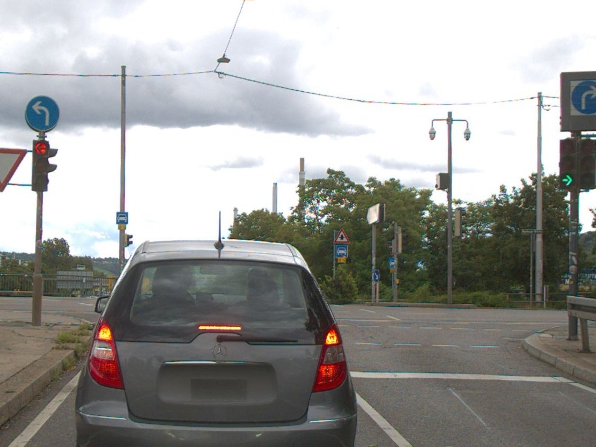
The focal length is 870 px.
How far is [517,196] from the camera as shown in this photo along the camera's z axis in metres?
52.3

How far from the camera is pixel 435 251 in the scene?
55.9 meters

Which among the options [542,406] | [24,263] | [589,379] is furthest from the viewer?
[24,263]

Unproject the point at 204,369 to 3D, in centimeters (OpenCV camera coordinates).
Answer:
(-53, 78, 481)

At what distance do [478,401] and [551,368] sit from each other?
3601 mm

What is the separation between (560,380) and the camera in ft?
37.1

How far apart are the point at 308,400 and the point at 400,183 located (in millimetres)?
57798

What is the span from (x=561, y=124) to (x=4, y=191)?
32.6 ft

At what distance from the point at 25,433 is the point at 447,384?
17.8 feet

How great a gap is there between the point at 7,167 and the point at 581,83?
1024 cm

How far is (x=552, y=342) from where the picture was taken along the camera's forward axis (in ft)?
49.4

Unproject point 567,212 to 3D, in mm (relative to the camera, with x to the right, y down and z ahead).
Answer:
(15224, -552, 50534)

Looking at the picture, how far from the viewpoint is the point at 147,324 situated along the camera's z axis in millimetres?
5228

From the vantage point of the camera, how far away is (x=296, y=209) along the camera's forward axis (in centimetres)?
7565

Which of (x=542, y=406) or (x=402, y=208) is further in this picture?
(x=402, y=208)

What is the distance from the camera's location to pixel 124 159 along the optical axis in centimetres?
4586

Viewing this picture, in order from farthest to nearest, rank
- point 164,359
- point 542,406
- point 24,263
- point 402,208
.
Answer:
1. point 402,208
2. point 24,263
3. point 542,406
4. point 164,359

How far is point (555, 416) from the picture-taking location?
8.61m

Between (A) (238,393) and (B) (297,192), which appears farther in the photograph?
(B) (297,192)

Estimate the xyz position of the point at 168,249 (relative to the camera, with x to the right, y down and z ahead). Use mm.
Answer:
(-793, 154, 5253)

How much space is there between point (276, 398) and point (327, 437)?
1.19 feet

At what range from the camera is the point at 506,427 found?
7905 millimetres

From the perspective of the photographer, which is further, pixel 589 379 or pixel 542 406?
pixel 589 379
